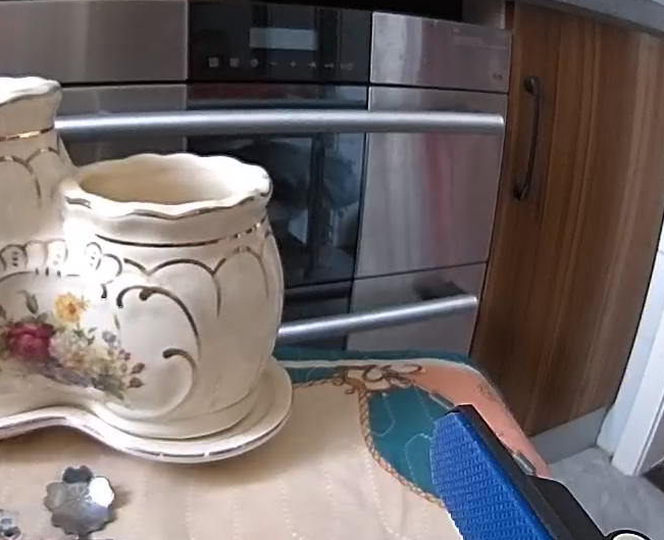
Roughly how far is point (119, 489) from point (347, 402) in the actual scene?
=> 12.1 centimetres
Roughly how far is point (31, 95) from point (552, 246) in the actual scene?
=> 77.0 centimetres
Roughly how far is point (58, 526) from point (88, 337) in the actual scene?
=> 7.4 centimetres
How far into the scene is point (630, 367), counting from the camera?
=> 107.3 centimetres
